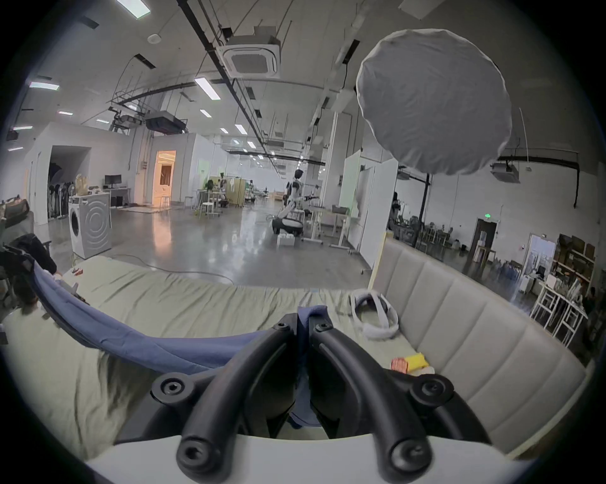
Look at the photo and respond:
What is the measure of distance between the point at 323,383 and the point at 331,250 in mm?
3501

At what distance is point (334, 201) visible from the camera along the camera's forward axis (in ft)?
17.704

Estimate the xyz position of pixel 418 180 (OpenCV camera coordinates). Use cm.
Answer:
(531.3, -286.0, 687.5)

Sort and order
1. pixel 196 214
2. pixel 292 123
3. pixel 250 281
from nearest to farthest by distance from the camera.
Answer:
1. pixel 250 281
2. pixel 196 214
3. pixel 292 123

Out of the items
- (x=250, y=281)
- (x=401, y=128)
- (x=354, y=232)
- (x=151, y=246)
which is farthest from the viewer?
(x=354, y=232)

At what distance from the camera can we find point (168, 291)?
68.0 cm

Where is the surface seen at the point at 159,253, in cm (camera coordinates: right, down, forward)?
(-212.4, 16.5, 210.8)

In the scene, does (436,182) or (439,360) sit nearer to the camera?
(439,360)

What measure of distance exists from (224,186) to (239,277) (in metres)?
5.391

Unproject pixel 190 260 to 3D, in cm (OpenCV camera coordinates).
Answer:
(-153.3, 23.9, 214.5)

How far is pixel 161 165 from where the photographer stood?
17.014ft

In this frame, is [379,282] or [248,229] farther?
[248,229]

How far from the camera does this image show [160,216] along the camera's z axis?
162.61 inches

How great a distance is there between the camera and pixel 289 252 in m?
3.054

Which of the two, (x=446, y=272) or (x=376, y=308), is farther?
(x=376, y=308)

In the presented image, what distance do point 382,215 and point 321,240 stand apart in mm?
1655

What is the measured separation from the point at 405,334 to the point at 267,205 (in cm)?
624.8

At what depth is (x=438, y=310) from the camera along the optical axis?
484 millimetres

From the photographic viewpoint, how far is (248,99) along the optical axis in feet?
16.511

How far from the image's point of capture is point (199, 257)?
90.23 inches

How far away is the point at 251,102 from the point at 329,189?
14.983 ft

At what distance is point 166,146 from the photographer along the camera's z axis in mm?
4901

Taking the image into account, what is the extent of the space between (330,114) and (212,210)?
203.09 inches
